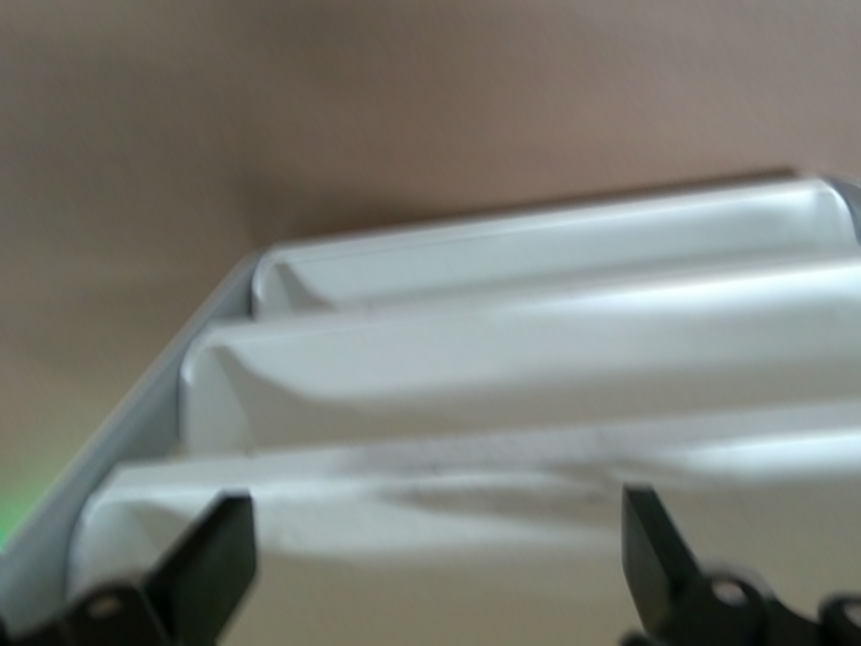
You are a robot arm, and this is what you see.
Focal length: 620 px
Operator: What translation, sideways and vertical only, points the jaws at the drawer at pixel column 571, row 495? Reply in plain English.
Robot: Translate 3.4 cm to the right and 0.4 cm up.
